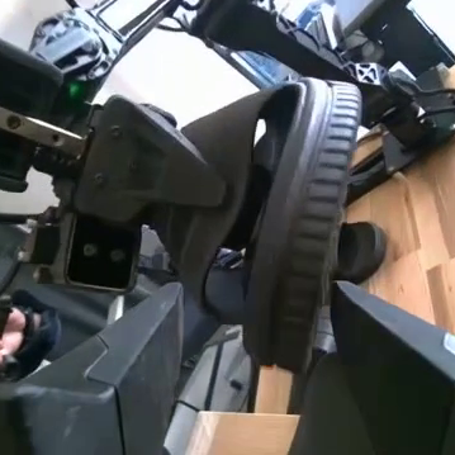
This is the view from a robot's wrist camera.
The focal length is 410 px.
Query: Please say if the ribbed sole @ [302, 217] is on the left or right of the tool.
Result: Going by the photo, right.
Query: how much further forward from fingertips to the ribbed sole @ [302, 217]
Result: About 18 millimeters along the axis.
